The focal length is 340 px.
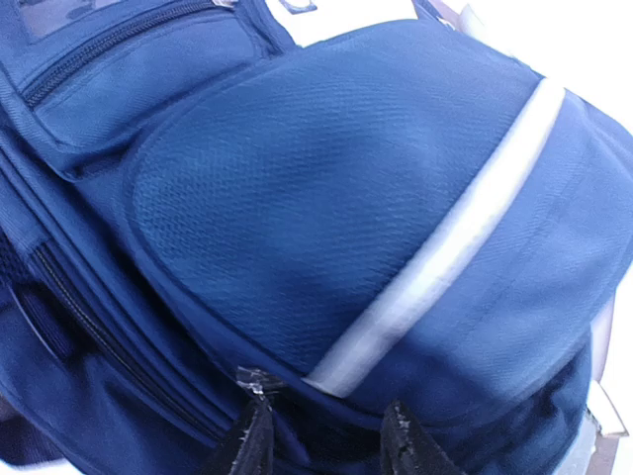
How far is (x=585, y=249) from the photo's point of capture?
8.4cm

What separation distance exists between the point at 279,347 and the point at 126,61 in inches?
4.57

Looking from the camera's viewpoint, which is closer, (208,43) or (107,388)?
(107,388)

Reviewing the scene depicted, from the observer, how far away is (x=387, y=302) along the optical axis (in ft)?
0.282

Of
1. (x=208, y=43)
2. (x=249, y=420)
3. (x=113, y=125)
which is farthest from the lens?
(x=208, y=43)

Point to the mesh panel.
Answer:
(326, 228)

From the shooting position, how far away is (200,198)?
91 mm

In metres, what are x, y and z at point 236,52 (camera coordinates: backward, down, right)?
(-0.129, -0.080, -0.037)

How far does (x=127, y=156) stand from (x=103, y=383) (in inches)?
3.12

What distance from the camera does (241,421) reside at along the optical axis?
0.077m

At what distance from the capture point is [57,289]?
87 mm

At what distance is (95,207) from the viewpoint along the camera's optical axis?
0.095m

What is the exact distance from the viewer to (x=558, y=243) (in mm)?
85

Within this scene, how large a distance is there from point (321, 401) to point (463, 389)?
0.042m

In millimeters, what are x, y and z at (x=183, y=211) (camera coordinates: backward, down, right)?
(-91, -7, -40)

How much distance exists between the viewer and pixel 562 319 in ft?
0.274

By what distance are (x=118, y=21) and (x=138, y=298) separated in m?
0.113
